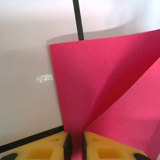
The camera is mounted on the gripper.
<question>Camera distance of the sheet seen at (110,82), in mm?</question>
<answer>100 mm</answer>
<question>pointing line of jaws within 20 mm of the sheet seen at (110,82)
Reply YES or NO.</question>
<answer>NO</answer>
